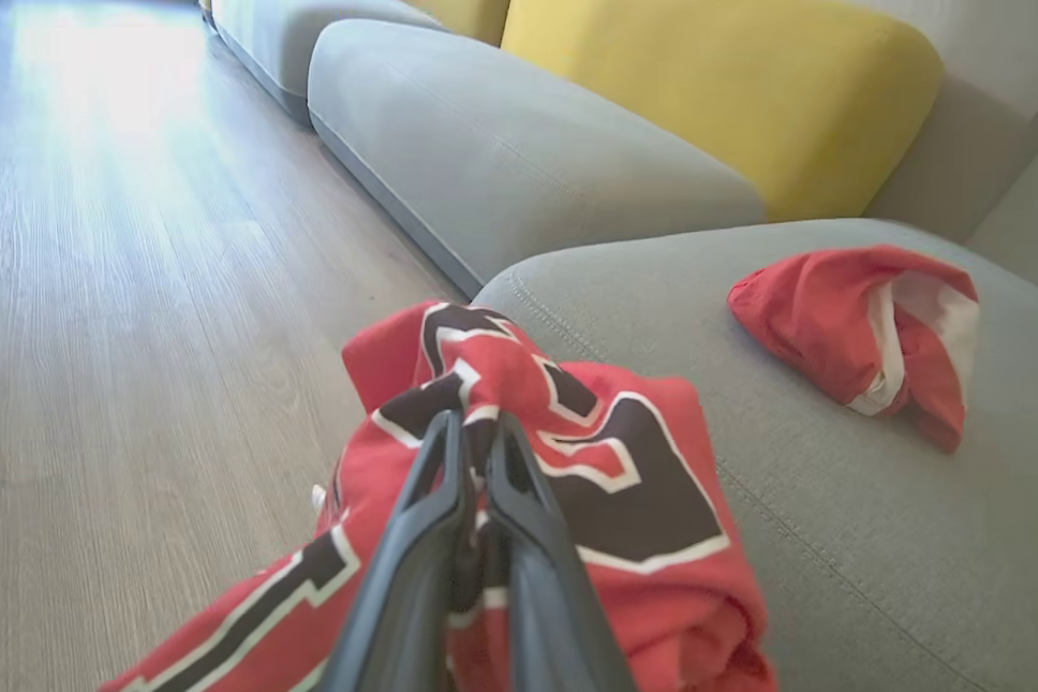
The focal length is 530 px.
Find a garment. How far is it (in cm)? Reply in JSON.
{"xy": [862, 313], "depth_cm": 38.0}
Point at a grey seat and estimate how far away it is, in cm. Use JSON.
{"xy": [929, 555], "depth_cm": 31.7}
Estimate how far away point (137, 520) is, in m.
0.574
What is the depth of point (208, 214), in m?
1.112
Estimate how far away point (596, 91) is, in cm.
135.4
